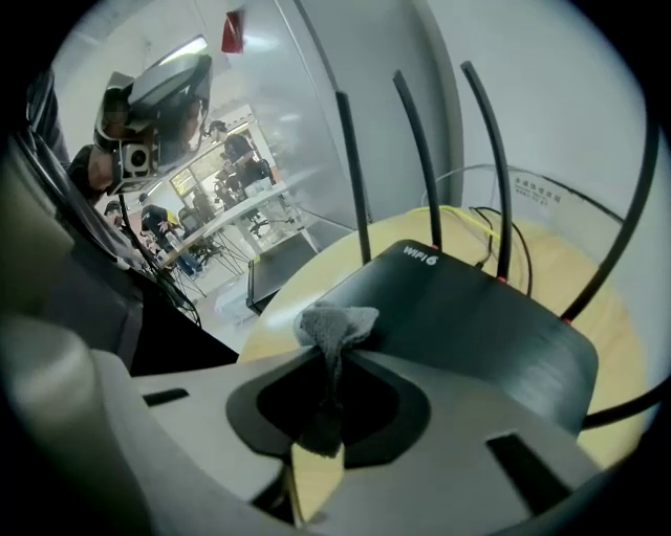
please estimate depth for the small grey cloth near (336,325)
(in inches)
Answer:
It's 4.1in away.
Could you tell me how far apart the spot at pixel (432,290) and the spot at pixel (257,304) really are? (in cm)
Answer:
69.1cm
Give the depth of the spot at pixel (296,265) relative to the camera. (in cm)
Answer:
I'd estimate 75.5cm.
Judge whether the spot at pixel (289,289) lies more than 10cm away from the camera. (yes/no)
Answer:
Yes
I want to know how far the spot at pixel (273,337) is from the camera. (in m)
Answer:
Depth: 0.199m.
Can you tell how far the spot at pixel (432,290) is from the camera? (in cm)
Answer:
13.1cm, roughly.
